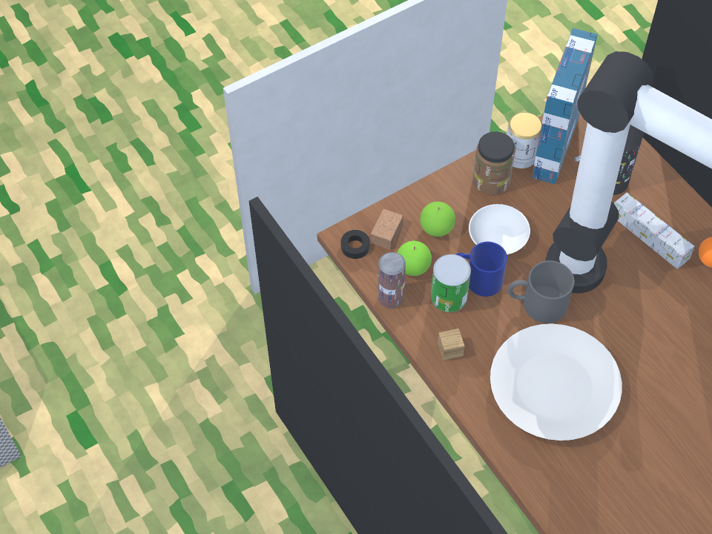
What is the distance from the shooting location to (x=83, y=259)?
3.463m

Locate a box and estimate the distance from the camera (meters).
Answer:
[386,229], 2.608 meters

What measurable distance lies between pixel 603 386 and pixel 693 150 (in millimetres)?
545

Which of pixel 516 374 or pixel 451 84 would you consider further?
pixel 451 84

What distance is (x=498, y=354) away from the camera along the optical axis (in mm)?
2458

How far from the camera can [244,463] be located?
10.263ft

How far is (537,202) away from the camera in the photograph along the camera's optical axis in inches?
105.82

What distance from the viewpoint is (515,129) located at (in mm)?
2657

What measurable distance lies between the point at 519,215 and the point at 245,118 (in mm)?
656

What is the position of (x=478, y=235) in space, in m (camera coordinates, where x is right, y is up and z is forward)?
(0.257, 0.066, 2.632)

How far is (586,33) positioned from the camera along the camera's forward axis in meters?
2.589

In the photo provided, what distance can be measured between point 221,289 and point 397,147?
62.3 cm

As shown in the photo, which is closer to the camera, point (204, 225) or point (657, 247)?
point (657, 247)

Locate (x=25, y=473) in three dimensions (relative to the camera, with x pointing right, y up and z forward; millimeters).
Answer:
(-824, -515, 3116)

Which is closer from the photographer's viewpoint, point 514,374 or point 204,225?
point 514,374

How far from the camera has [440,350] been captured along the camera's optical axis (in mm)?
2482

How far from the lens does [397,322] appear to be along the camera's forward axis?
2.528 m

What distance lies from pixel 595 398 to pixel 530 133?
0.591m
